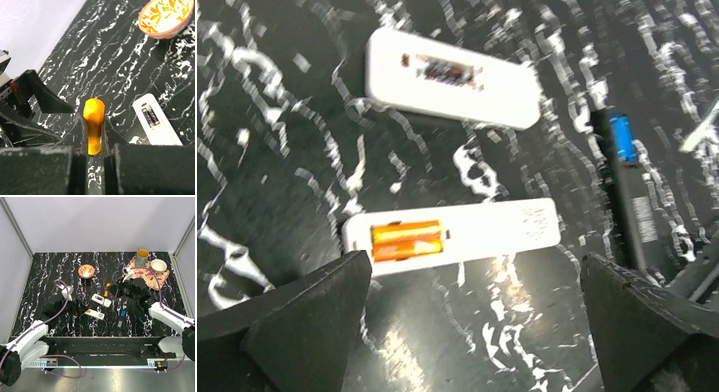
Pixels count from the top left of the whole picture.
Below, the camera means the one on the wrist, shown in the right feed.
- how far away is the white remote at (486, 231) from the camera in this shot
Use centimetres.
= 25.2
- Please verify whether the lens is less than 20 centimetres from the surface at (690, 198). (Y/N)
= N.
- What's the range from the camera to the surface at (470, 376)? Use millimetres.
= 248
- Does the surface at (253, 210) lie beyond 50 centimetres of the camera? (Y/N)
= N.
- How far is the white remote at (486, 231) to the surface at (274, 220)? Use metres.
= 0.126
